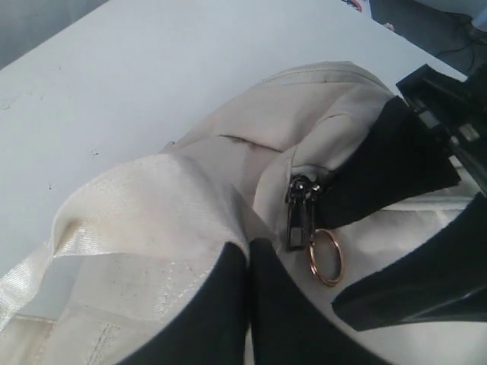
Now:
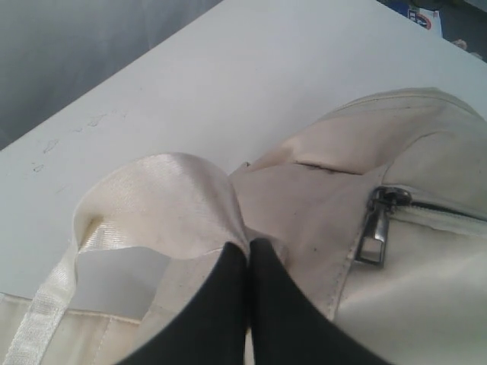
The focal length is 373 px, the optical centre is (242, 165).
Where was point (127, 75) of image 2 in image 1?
[44, 53]
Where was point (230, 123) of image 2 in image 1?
[162, 103]
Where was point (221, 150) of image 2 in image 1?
[153, 132]
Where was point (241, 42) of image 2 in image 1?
[171, 18]
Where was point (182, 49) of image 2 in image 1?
[106, 25]
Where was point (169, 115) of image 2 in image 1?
[93, 95]
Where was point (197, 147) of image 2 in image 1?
[126, 130]
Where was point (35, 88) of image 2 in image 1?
out of view
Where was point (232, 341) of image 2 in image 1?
on the gripper
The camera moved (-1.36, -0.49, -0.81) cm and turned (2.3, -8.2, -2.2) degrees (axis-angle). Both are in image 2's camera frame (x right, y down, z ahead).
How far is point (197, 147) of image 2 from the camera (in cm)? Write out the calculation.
In image 1: (126, 130)
Lens distortion: small
Without the rotation = (126, 130) rotated by (-2.3, 8.2, 2.2) degrees = (184, 143)
Disparity in x = 184 − 197 = -13 px
Pixels from centre = 184 − 242 = -58 px
Depth = (focal length × move right − pixels from centre × move ahead) / disparity = (373 × (-1.36) − (-58) × (-0.81)) / (-13) = (-507.28 − 46.98) / (-13) = -554.26 / (-13) = 42.6 cm
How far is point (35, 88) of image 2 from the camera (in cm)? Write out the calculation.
In image 1: out of view, so can't triangulate
Depth by eye ≈ 47.7 cm
